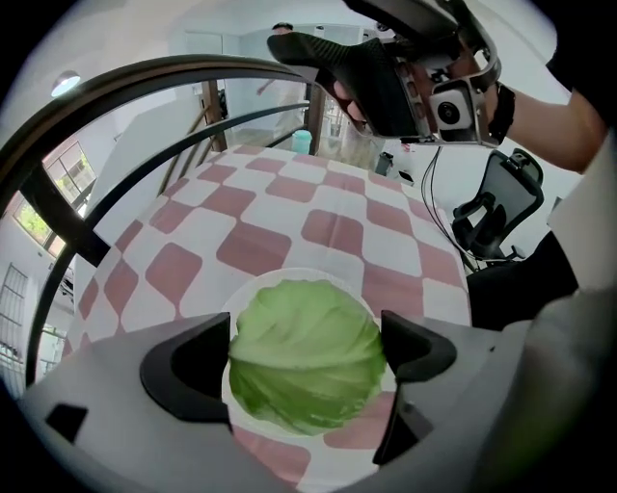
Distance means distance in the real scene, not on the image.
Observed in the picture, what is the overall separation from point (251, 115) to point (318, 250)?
2.358ft

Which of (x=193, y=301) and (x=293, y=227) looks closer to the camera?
(x=193, y=301)

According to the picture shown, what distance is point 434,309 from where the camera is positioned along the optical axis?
0.165m

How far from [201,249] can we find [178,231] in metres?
0.067

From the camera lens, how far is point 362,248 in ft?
0.699

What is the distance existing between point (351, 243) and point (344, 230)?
0.082 ft

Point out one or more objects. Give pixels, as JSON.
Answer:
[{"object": "white dish", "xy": [290, 273]}, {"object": "round green cabbage", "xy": [307, 357]}]

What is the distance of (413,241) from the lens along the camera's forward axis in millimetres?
233

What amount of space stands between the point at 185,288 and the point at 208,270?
4.0 centimetres

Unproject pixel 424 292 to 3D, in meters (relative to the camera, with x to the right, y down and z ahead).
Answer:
(0.176, 0.072, 0.180)

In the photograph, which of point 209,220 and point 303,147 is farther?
point 303,147

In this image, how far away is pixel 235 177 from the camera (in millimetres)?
277

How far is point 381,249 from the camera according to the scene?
0.215 meters

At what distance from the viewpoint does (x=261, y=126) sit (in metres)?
3.163

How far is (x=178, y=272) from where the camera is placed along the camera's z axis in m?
0.160

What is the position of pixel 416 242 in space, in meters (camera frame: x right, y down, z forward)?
(0.201, -0.005, 0.232)

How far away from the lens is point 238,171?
0.289 meters

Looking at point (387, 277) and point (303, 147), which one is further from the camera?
point (303, 147)
